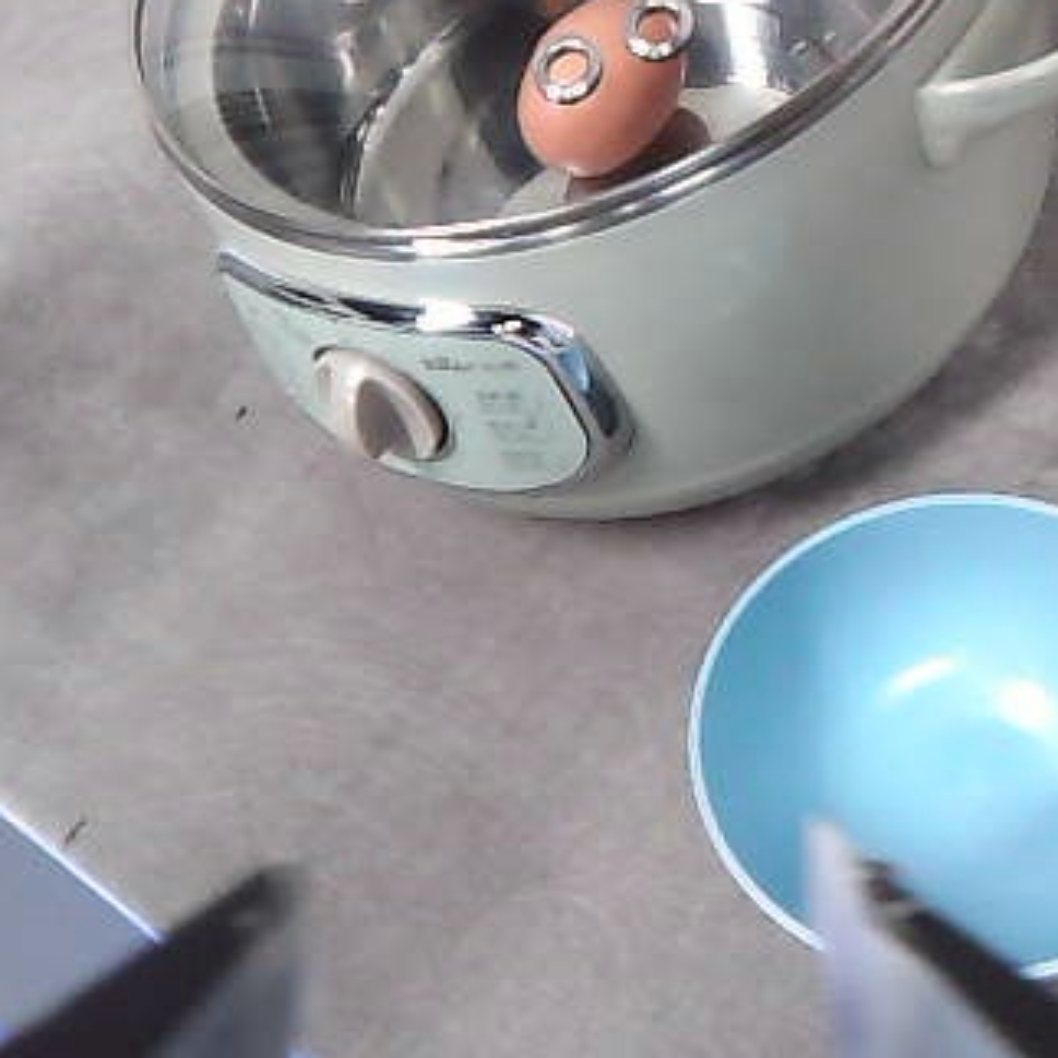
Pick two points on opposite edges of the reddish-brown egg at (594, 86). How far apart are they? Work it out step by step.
True size ≈ 4.7 cm
Endpoints: (522, 86), (682, 86)
Size in pixels = 682 − 522 = 160 px
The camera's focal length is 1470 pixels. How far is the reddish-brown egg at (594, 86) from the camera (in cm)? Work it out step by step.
Distance = focal length × true size ÷ size in pixels = 1470 × 4.7 ÷ 160 = 43.2 cm
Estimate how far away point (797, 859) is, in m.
0.358
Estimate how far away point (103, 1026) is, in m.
0.095
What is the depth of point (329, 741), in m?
0.447
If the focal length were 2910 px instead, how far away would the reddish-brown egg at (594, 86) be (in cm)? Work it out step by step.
Distance = focal length × true size ÷ size in pixels = 2910 × 4.7 ÷ 160 = 85.5 cm
